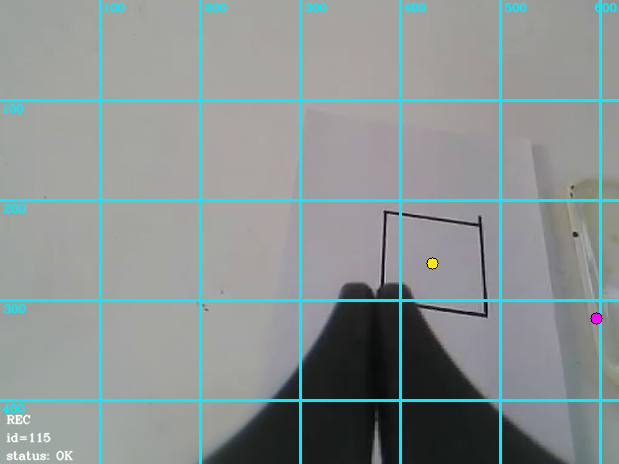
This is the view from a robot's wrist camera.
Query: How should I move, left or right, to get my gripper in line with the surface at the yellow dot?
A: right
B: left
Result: A
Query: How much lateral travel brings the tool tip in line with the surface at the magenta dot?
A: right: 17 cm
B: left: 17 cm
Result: A
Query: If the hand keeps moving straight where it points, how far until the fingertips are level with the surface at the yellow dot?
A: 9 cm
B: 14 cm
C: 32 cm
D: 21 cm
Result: C
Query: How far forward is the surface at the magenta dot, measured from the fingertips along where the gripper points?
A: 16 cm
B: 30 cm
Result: B
